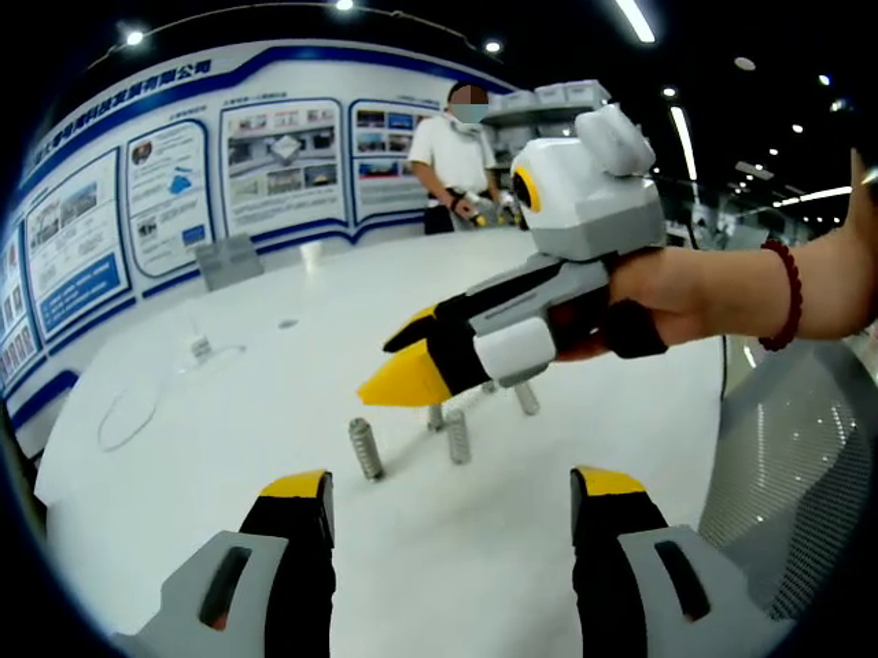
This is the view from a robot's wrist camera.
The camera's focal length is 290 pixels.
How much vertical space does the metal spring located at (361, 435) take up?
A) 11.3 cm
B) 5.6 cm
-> B) 5.6 cm
